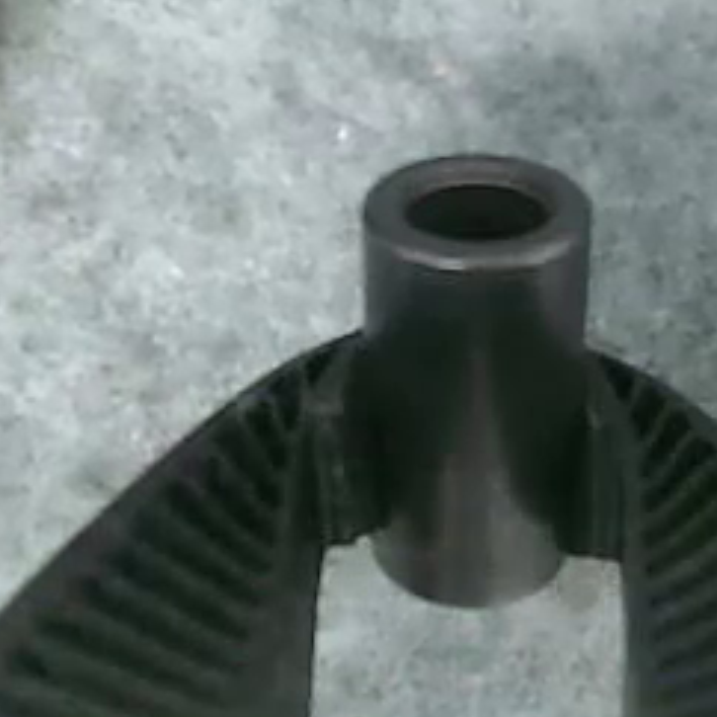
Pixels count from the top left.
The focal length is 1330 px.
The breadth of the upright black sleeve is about 0.019 m.
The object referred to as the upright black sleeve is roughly 0.040 m long.
